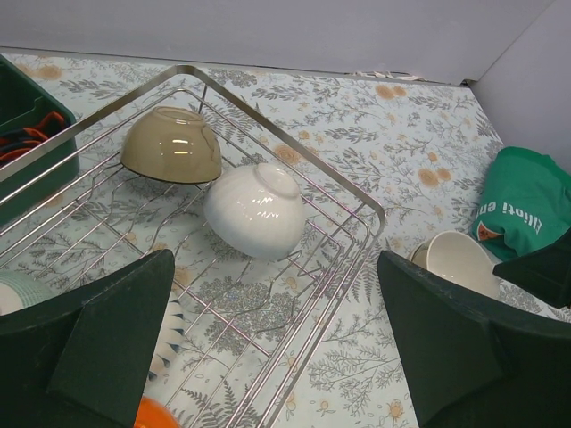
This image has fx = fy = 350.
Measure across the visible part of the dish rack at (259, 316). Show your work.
Physical size ~ 35.4 cm
Edge pixels: (54, 137), (317, 343)
Size in the image = sqrt((317 - 54)**2 + (343 - 137)**2) = 334 px
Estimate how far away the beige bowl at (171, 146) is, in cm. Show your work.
Physical size ~ 9.7 cm
Edge pixels: (127, 135), (219, 154)
Size in the image = sqrt((219 - 127)**2 + (154 - 135)**2) = 94 px
Distance = focal length * physical size / size in the image = 350 * 9.7 / 94 = 36.1 cm
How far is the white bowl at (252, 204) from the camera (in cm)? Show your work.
Physical size ~ 10.7 cm
Edge pixels: (215, 182), (301, 235)
Size in the image = sqrt((301 - 215)**2 + (235 - 182)**2) = 101 px
Distance = focal length * physical size / size in the image = 350 * 10.7 / 101 = 37.1 cm
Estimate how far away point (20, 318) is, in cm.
7.7
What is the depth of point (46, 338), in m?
0.07
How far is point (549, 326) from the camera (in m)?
0.07
